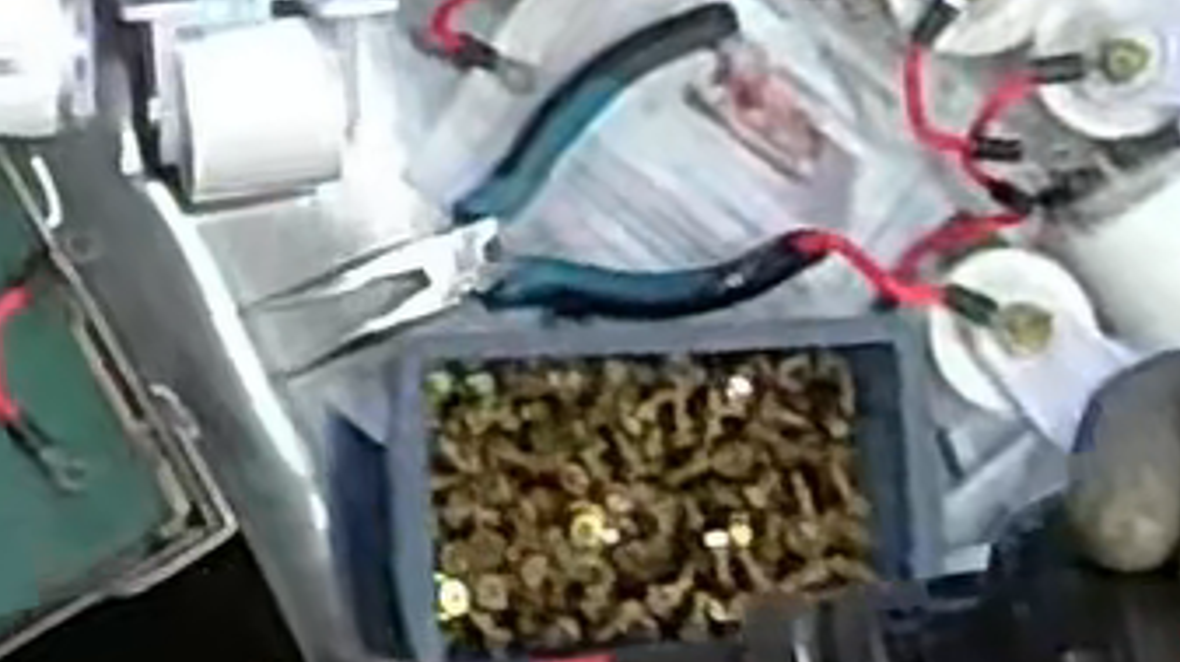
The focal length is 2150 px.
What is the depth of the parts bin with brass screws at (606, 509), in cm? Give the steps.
Opposite edges: (341, 506), (941, 459)
True size across the line of sight ≈ 16.3 cm
Apparent size = √((941 - 341)² + (506 - 459)²) = 602 px
Distance from the camera = focal length × true size / apparent size = 2150 × 16.3 / 602 = 58.2 cm
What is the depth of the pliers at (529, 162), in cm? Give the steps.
Opposite edges: (283, 372), (731, 8)
True size across the line of sight ≈ 15.7 cm
Apparent size = √((731 - 283)² + (372 - 8)²) = 577 px
Distance from the camera = focal length × true size / apparent size = 2150 × 15.7 / 577 = 58.5 cm
